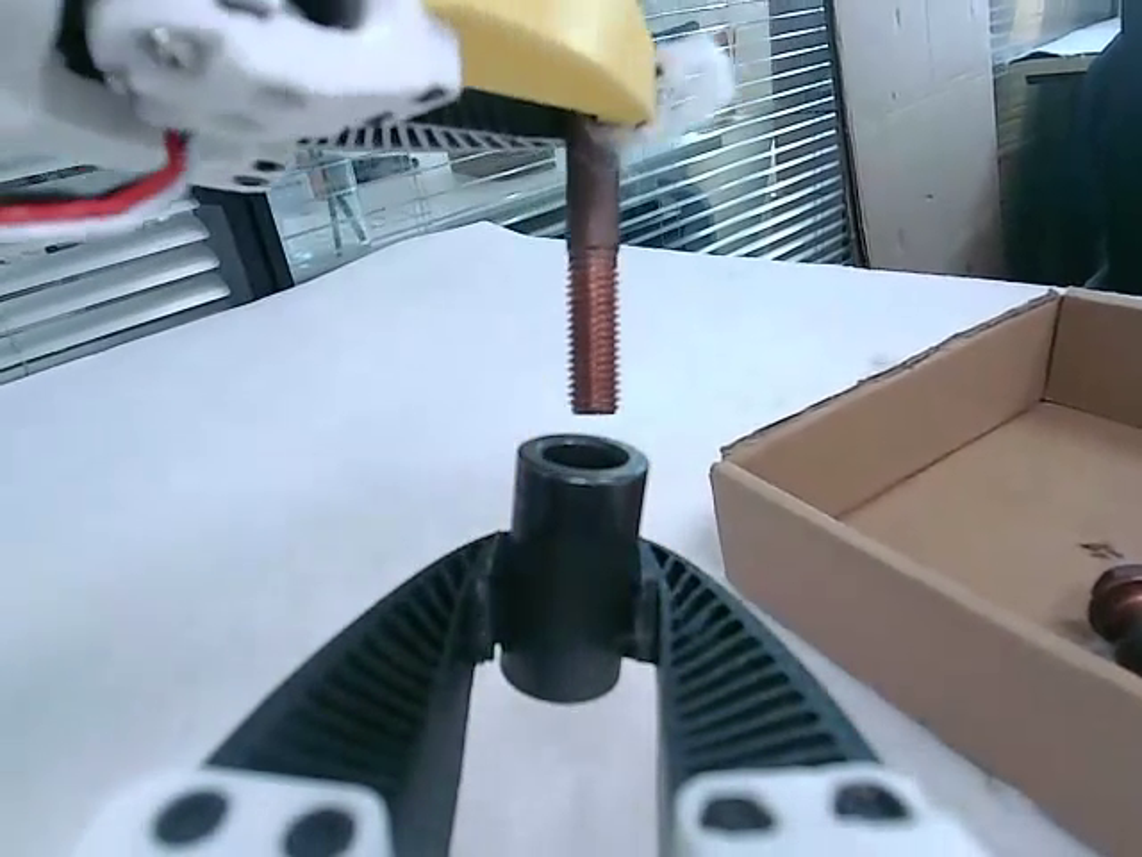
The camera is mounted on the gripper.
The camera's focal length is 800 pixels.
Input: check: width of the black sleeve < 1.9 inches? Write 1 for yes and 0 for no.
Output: 1
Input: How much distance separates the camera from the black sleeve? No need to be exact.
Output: 4 inches
